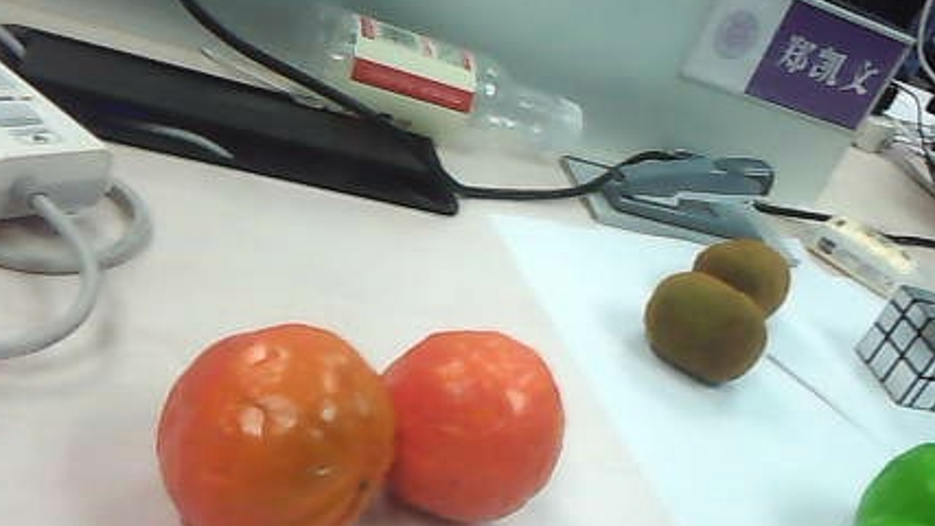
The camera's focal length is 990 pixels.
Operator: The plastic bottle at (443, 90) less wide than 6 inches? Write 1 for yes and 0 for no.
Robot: 1
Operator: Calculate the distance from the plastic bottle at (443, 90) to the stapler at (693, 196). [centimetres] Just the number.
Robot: 20.1
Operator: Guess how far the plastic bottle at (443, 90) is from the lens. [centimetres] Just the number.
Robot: 65.1
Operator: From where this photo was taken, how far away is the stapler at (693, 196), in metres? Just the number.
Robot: 0.731
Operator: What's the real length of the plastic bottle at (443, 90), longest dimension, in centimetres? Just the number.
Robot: 20.1
